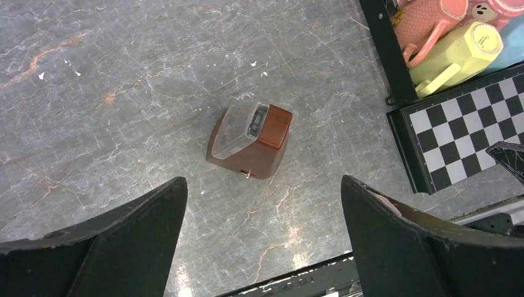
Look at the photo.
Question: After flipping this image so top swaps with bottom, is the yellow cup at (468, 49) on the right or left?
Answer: Right.

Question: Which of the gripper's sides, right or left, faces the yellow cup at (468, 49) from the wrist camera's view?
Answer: Right.

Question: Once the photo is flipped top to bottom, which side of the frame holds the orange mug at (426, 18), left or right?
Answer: Right.

